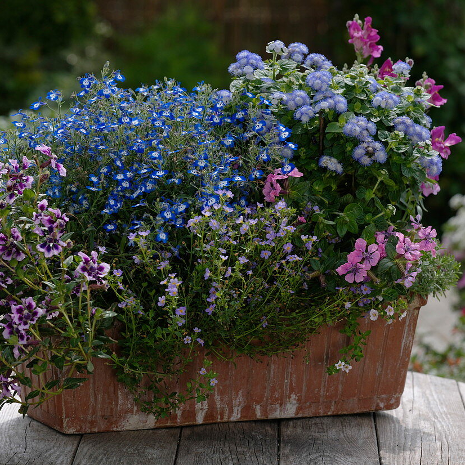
Calculate the distance from the fluffy blue flower head seen at [246, 64] to the rectangular flower box seen at [254, 384].
a: 1.3 feet b: 2.2 feet
-> a
Check whether the distance from the camera to the rectangular flower box seen at [254, 384] is below 7 feet.
a: Yes b: No
-> a
What's the 3D distance the pink snapdragon flower seen at [364, 38] to the blue flower cluster seen at [157, 150]?
a: 1.2 feet b: 0.3 feet c: 0.6 feet
-> a
How far is the spot at pixel [205, 265] to the spot at pixel [237, 160]?
a: 1.0 feet b: 0.5 feet c: 2.3 feet
-> b
